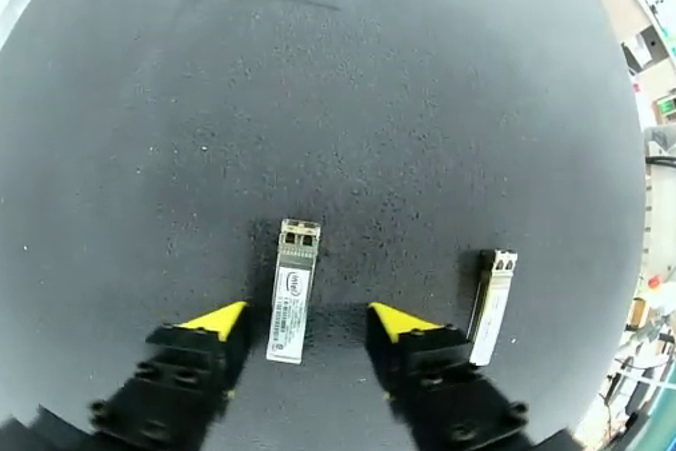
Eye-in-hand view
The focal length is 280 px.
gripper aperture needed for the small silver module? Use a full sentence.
The real width of the small silver module is roughly 0.013 m.
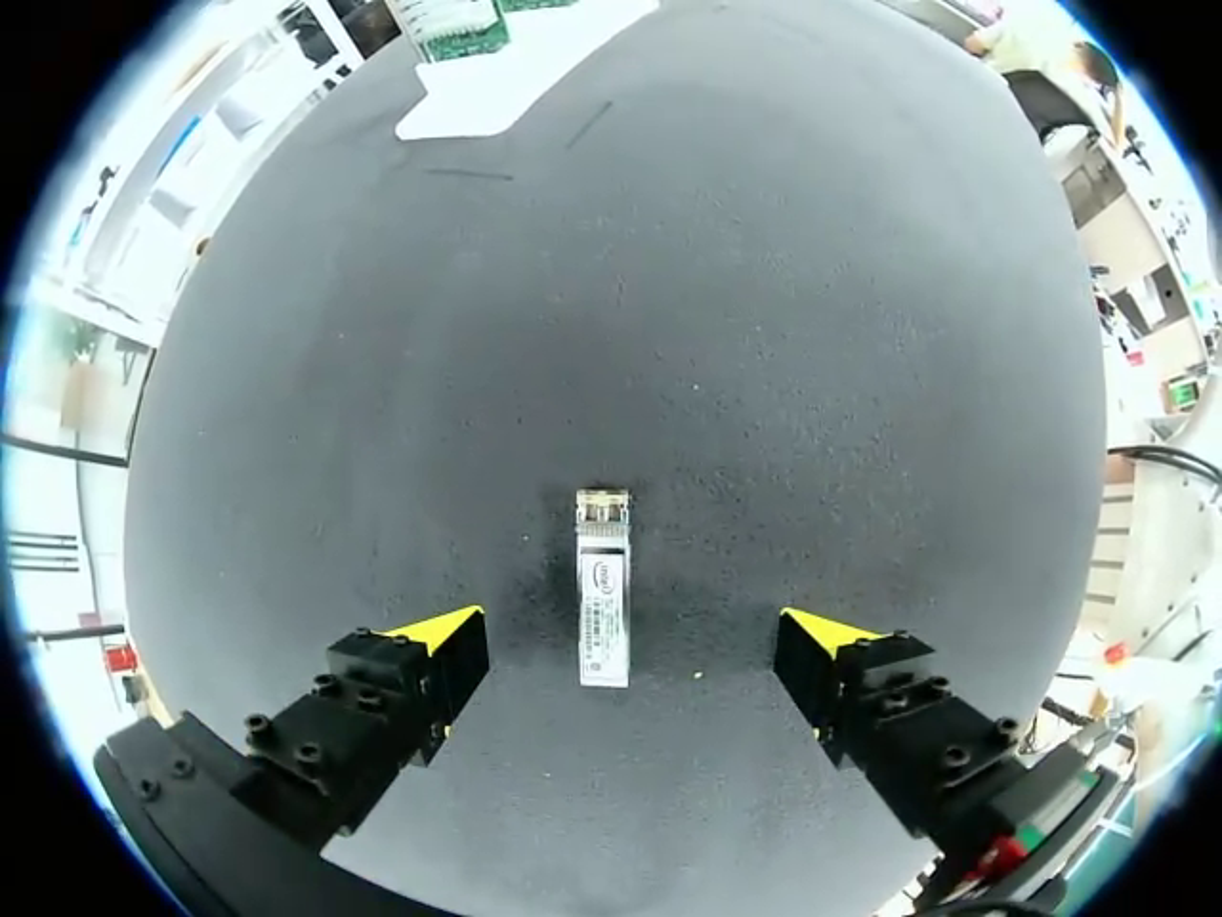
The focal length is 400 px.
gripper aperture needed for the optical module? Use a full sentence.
The real width of the optical module is roughly 0.014 m.
